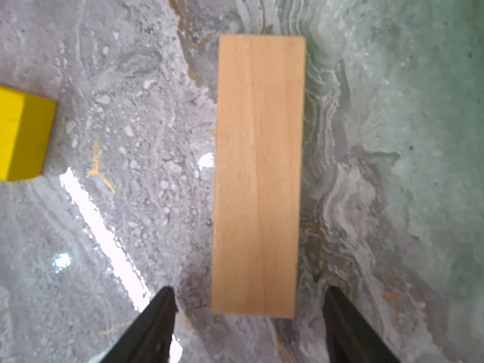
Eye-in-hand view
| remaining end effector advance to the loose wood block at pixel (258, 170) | 12mm. |
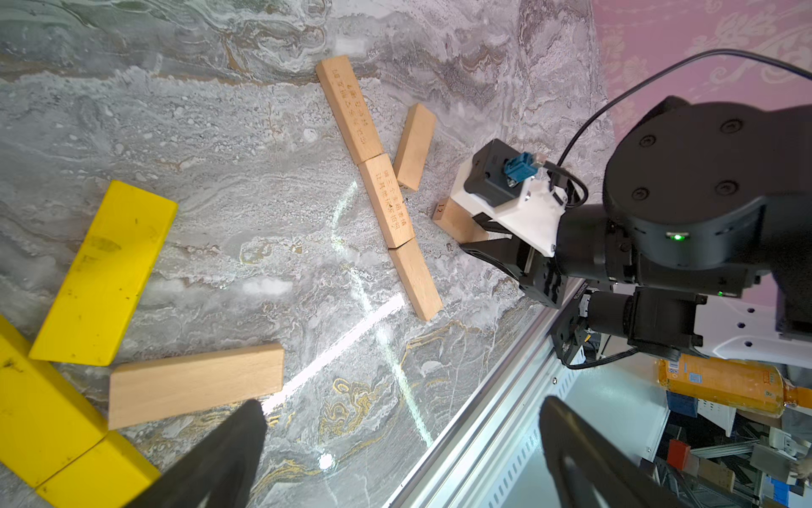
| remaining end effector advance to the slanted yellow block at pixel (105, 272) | 67mm. |
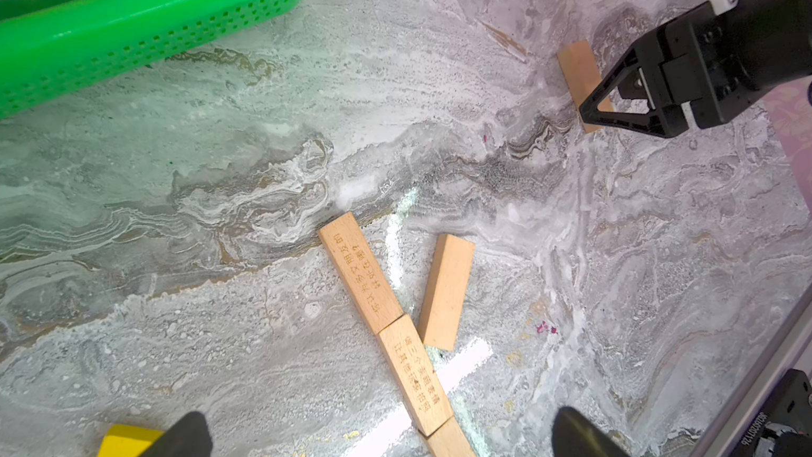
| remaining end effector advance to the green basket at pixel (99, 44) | 77mm. |
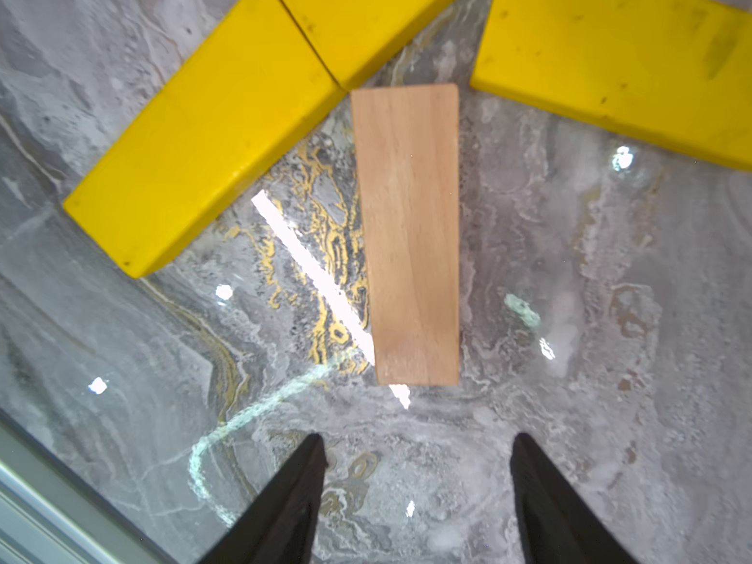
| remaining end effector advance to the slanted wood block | 30mm. |
